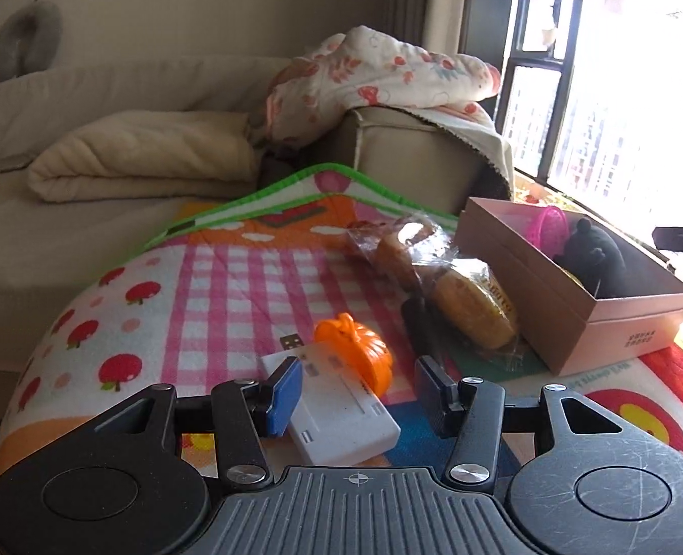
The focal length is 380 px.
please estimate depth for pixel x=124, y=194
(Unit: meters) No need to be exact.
0.58 meters
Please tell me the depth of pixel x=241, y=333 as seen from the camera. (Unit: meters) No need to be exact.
0.25 meters
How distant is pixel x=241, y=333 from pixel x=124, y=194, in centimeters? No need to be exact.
50 centimeters
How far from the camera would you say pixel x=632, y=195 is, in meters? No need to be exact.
1.88 meters
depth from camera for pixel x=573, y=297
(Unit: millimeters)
232 millimeters
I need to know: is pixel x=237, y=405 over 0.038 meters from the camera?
Yes
